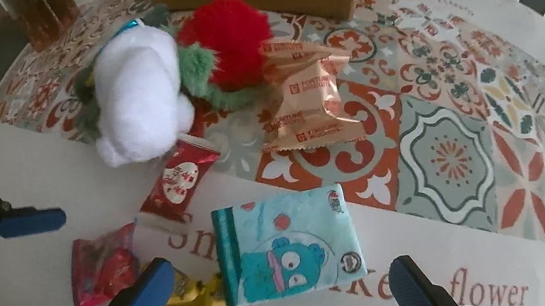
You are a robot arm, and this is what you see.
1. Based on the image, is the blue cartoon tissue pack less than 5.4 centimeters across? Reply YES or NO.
NO
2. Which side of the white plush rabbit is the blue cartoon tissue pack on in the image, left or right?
right
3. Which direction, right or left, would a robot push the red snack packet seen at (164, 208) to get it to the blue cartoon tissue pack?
right
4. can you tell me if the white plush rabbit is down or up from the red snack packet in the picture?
up
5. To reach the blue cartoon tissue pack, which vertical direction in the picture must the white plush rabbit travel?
down
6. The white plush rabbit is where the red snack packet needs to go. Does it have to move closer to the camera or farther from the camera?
closer
